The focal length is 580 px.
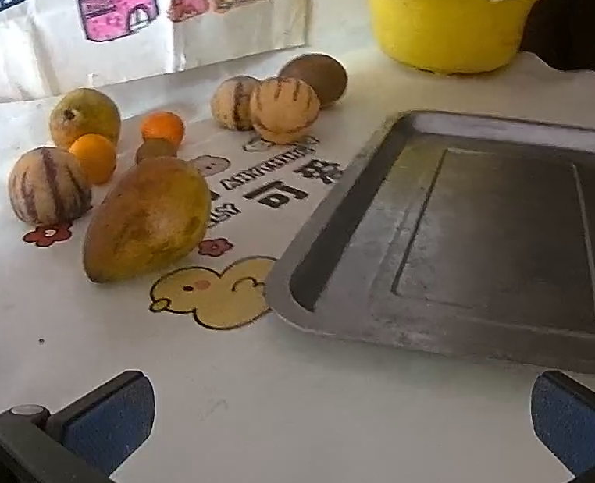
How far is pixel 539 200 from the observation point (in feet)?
1.184

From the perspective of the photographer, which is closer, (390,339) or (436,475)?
(436,475)

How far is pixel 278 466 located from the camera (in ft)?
0.644

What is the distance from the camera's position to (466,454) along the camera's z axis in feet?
0.639

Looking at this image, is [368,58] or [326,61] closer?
[326,61]

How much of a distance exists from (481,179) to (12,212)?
1.054 feet

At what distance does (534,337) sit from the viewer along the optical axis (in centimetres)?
24.6

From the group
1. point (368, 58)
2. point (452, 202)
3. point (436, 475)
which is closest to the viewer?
point (436, 475)

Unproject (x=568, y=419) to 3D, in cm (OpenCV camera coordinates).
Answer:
(5.3, 3.5, 10.2)

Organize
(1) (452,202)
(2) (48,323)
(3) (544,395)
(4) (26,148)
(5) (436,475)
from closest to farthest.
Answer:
(3) (544,395) < (5) (436,475) < (2) (48,323) < (1) (452,202) < (4) (26,148)

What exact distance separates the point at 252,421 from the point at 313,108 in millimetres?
281

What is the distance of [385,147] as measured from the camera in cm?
42.6

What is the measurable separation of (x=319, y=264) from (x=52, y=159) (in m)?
0.174

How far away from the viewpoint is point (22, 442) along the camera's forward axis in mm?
76

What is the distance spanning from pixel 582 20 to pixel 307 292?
0.833m

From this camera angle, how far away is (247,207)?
365 mm

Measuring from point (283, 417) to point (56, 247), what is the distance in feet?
0.606

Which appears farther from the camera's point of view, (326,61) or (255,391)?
(326,61)

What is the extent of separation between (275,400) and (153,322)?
0.251 feet

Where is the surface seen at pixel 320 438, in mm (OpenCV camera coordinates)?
(8, 73, 206)

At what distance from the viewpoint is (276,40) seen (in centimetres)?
60.9

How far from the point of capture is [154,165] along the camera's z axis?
0.956 feet

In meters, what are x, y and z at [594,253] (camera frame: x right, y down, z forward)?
(0.169, 0.007, 0.304)
